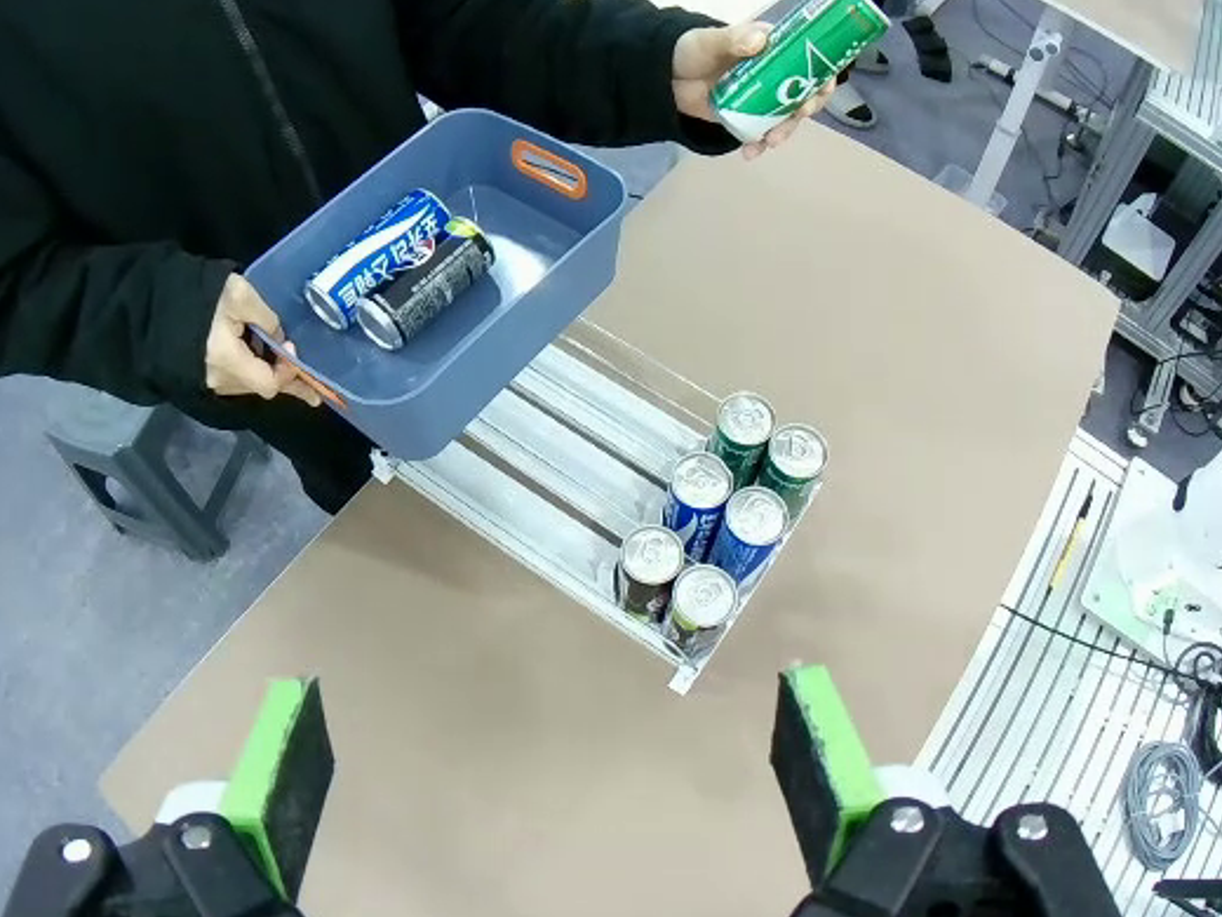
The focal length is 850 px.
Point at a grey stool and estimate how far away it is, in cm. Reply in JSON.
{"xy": [113, 443], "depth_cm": 142.9}
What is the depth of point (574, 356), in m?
0.912
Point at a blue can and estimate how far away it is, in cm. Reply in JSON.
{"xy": [395, 243], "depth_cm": 66.3}
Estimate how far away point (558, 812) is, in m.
0.688
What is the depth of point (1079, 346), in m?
0.905
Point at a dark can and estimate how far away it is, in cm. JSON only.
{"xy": [400, 311], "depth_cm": 62.6}
